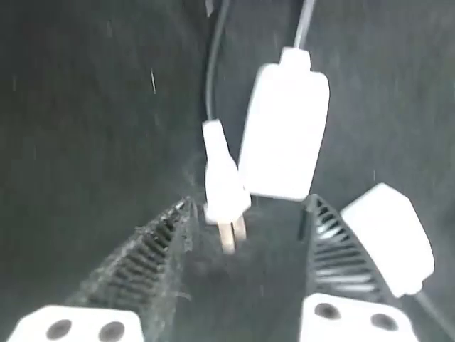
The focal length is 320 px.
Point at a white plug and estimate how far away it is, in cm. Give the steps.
Location: (285, 126)
Endpoints: (247, 115), (323, 131)
Size in pixels = sqrt((323 - 247)^2 + (131 - 115)^2) = 78 px
Physical size: about 3.3 cm
Distance from the camera = focal length * physical size / size in pixels = 320 * 3.3 / 78 = 13.5 cm
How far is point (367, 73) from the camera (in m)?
0.15
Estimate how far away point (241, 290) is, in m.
0.18
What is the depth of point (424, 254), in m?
0.16
